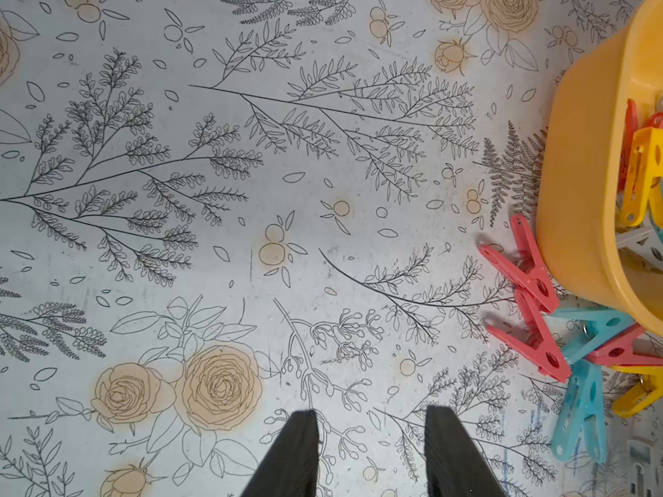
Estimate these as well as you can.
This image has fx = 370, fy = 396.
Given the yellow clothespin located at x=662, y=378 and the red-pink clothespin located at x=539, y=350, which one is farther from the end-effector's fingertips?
yellow clothespin
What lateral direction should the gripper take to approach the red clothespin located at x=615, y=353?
right
